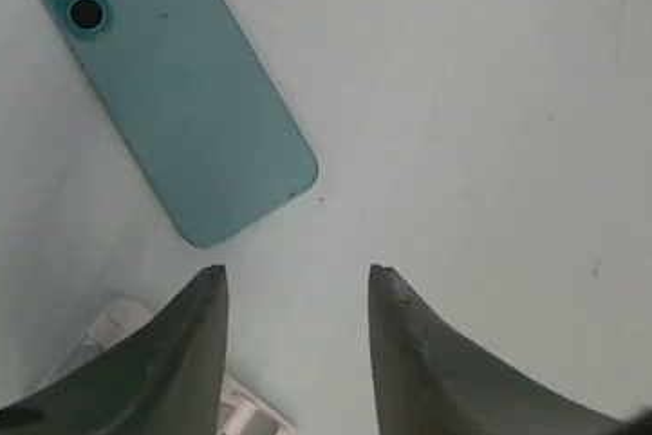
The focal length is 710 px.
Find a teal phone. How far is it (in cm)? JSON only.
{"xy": [139, 11], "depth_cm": 31.7}
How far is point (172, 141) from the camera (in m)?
0.316
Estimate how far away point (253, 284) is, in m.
0.322
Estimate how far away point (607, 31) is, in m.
0.378
